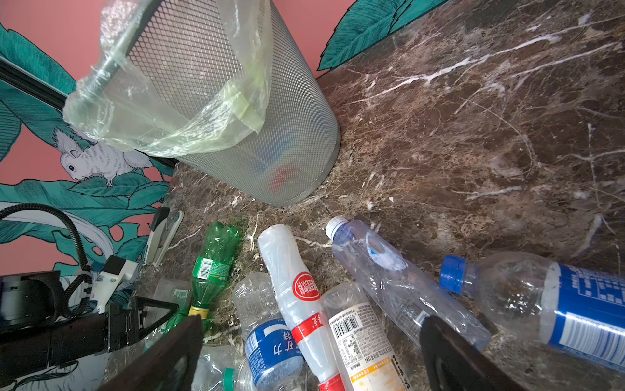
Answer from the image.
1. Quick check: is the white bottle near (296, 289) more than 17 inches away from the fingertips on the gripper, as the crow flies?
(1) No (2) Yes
1
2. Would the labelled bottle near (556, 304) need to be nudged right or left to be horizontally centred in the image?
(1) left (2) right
1
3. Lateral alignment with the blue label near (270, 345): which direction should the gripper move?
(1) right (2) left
2
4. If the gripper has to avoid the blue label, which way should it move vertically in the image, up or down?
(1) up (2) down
1
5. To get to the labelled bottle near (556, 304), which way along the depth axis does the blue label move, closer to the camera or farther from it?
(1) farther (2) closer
2
